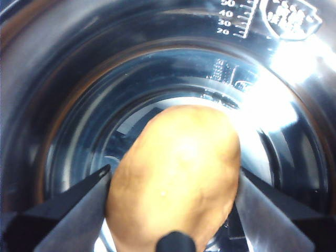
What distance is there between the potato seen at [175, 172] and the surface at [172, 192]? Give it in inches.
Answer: 0.3
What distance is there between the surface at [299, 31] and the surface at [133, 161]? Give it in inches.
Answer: 3.7
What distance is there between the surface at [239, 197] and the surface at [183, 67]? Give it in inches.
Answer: 3.7
